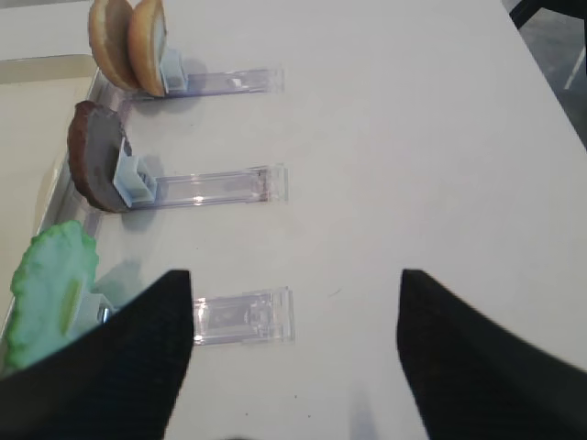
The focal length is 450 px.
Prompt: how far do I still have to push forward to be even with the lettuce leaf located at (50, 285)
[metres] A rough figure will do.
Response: about 0.14 metres

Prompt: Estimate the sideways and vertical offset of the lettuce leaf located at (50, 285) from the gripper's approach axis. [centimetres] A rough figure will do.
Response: left by 15 centimetres and down by 8 centimetres

